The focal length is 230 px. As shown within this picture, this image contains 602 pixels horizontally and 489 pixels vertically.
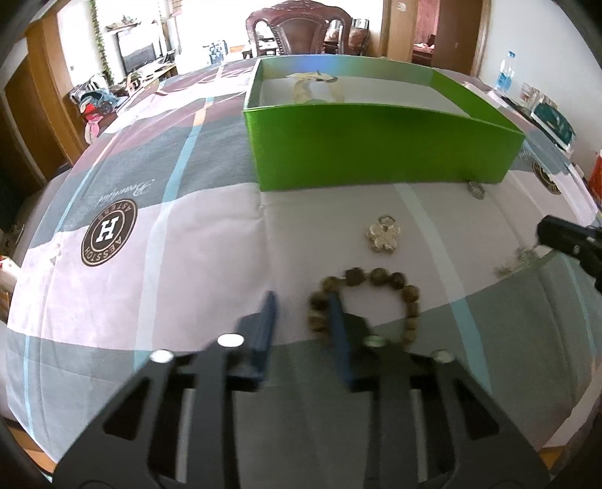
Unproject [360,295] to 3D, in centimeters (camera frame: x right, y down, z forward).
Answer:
(3.5, 3.4, 13.1)

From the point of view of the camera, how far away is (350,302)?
12.9 centimetres

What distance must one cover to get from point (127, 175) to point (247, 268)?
8.45 inches

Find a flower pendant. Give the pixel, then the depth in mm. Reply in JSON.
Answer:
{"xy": [383, 236], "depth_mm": 145}

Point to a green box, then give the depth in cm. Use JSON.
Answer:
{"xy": [376, 150], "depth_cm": 15.6}

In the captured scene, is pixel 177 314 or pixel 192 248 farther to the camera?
pixel 192 248

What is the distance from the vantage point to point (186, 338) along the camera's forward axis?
0.12 m

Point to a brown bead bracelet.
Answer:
(380, 296)

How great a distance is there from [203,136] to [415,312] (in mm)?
283

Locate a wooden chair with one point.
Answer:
[301,29]

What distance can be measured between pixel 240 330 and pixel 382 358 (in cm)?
5.4

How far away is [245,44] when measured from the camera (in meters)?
3.66

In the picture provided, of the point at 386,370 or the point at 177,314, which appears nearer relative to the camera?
the point at 386,370

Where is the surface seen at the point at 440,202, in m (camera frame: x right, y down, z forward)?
(0.122, -0.032, 0.174)

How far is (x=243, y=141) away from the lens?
0.760 ft

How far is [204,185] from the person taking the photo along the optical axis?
19.2 centimetres

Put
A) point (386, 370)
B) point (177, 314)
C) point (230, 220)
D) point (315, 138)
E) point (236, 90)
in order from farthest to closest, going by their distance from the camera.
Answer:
point (236, 90) > point (230, 220) > point (315, 138) > point (177, 314) > point (386, 370)

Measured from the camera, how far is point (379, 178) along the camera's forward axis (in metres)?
0.18

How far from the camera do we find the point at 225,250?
152mm

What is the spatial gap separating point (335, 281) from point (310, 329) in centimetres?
3.3

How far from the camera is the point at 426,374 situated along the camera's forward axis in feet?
0.19
